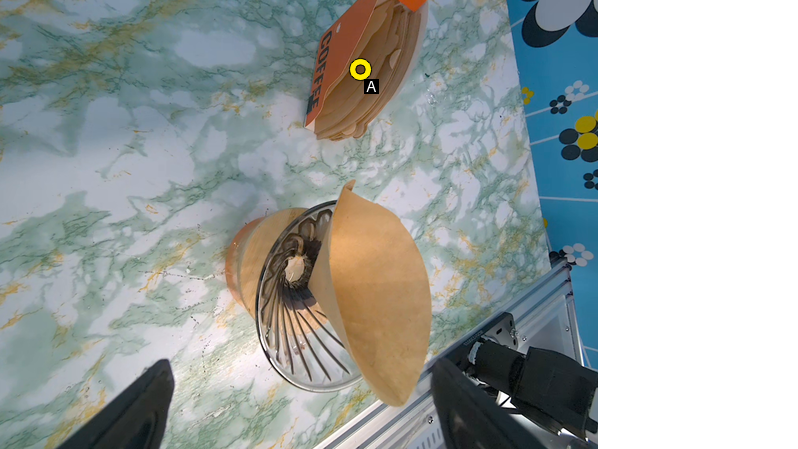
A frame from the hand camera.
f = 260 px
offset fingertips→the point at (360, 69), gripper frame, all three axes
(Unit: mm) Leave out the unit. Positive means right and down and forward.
(+68, -94, +260)
